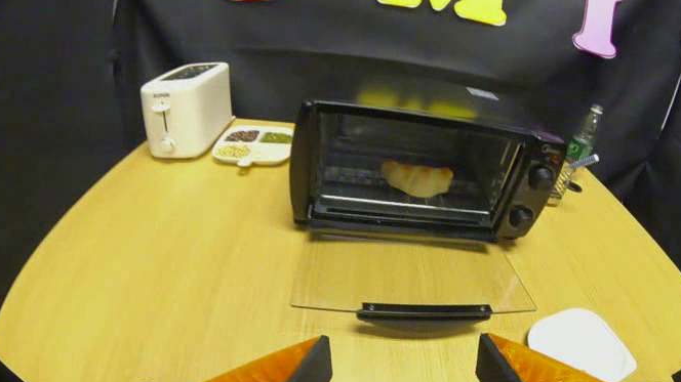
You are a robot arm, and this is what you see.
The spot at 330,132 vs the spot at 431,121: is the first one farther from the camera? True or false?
true
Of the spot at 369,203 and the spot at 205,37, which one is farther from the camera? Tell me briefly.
The spot at 205,37.
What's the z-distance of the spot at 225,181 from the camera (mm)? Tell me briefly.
Maybe 524 mm.
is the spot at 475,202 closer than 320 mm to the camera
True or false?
false
